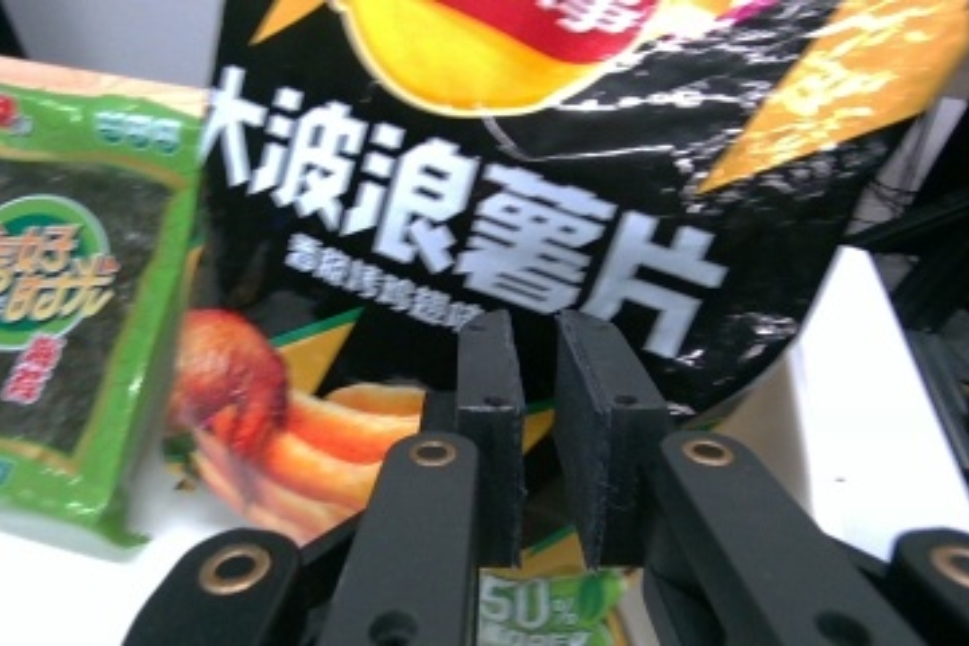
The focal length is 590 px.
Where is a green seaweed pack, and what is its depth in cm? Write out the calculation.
Location: (55, 181)
Opposite edges: (11, 515), (64, 95)
Span in the image = √((64 − 11)² + (515 − 95)²) = 423 px
True span ≈ 12.8 cm
Depth = focal length × true span ÷ span in the image = 590 × 12.8 ÷ 423 = 17.9 cm
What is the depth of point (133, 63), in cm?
138.8
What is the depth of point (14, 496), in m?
0.161
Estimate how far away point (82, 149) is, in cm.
18.1
